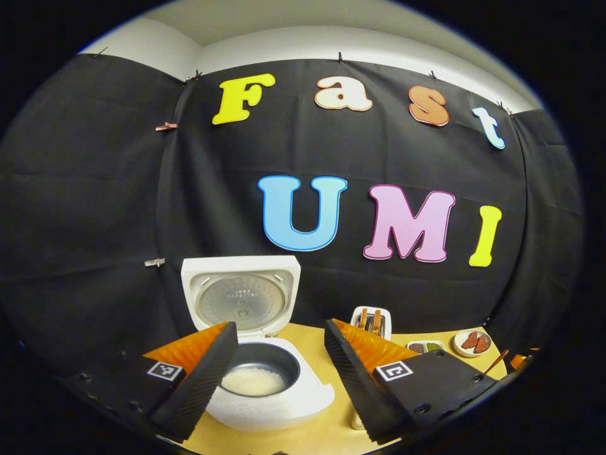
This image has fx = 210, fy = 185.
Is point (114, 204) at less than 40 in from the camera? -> yes
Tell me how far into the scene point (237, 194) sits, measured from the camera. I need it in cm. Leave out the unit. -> 78
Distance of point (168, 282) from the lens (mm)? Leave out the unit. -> 776
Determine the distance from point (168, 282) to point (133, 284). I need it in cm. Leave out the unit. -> 19
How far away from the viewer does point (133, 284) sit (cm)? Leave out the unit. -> 61
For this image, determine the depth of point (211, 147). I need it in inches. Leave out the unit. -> 31
